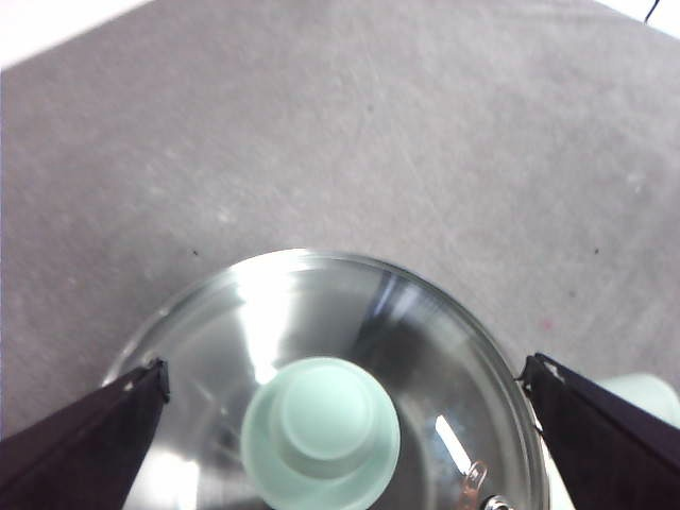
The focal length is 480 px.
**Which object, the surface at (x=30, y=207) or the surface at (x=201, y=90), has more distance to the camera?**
the surface at (x=201, y=90)

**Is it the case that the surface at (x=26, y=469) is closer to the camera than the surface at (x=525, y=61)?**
yes

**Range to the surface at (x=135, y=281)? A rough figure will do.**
14 in

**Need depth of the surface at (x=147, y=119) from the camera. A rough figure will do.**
17 in

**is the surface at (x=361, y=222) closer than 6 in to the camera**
no

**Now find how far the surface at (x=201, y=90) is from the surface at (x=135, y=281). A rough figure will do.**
8 in

